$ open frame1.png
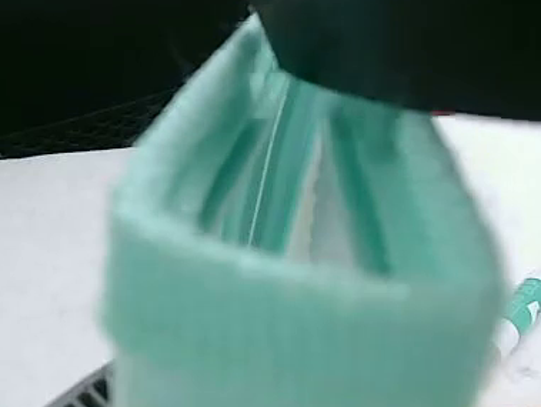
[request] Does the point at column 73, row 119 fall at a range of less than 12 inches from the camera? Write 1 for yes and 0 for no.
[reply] 0
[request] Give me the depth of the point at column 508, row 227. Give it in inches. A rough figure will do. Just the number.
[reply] 19
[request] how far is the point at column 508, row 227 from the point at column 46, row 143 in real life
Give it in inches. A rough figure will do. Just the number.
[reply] 18
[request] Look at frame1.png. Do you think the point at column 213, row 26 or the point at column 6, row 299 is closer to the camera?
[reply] point at column 6, row 299
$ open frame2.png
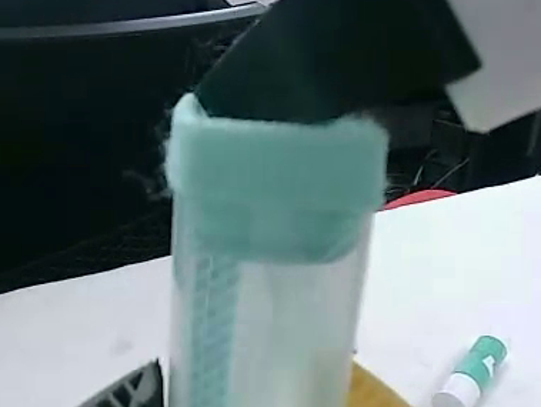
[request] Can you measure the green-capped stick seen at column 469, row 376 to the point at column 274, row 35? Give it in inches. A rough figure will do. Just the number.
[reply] 14
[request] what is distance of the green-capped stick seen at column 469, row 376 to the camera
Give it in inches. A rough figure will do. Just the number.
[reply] 15
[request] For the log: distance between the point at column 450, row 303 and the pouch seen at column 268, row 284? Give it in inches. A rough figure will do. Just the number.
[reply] 17
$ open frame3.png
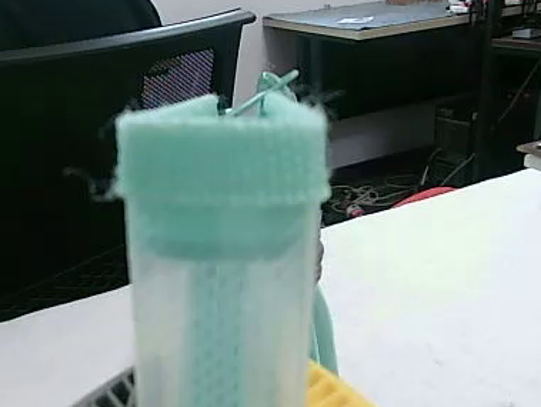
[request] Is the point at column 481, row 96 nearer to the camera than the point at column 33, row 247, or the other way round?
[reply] point at column 33, row 247
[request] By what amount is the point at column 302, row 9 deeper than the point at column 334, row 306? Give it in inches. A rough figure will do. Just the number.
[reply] 90
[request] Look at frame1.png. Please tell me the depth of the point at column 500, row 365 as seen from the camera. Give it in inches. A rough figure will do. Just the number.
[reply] 15
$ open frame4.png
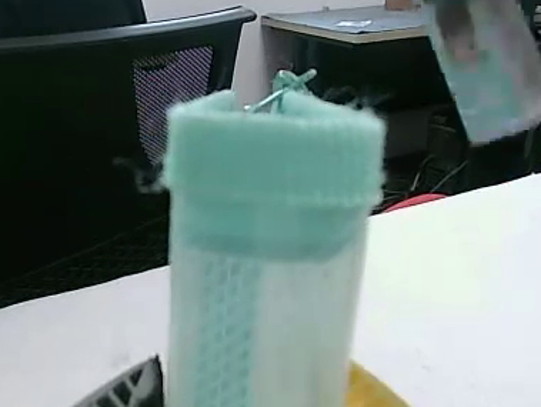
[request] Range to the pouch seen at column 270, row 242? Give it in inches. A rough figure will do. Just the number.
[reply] 4
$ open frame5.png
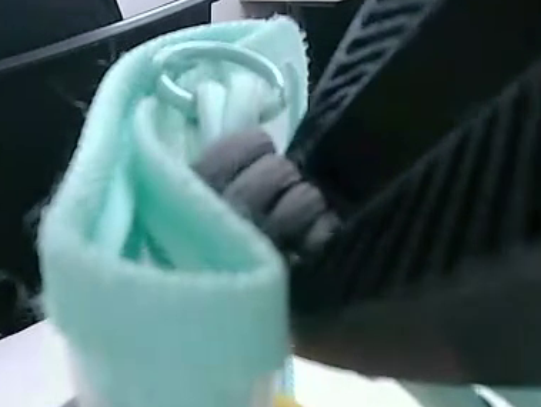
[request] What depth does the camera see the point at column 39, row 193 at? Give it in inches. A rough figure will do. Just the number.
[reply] 26
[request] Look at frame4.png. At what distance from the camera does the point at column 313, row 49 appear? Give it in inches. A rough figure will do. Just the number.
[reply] 103
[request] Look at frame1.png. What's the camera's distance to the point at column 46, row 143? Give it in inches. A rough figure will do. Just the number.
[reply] 27
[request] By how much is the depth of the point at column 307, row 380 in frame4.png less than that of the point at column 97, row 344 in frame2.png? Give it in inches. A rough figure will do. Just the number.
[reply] 13
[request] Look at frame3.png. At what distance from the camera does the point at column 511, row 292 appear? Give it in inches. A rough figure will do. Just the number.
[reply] 20
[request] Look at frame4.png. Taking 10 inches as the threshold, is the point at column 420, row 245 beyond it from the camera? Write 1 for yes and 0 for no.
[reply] 1
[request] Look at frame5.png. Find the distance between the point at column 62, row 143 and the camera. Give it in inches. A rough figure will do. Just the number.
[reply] 25
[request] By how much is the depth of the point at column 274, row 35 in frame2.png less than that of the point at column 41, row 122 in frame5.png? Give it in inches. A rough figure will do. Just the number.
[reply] 20
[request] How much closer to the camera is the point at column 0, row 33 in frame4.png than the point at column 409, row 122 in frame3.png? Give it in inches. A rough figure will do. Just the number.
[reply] 84
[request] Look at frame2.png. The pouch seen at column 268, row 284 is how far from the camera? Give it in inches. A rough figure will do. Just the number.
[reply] 4
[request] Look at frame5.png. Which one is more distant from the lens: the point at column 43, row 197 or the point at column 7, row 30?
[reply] point at column 7, row 30
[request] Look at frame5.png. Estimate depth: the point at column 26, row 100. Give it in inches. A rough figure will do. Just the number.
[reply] 23
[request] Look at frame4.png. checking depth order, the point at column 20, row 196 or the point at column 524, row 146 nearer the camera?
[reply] point at column 20, row 196
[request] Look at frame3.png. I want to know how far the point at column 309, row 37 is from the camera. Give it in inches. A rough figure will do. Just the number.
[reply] 104
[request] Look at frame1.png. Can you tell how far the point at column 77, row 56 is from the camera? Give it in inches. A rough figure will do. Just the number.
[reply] 25
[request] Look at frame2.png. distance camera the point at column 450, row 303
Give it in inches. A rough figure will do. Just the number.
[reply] 20
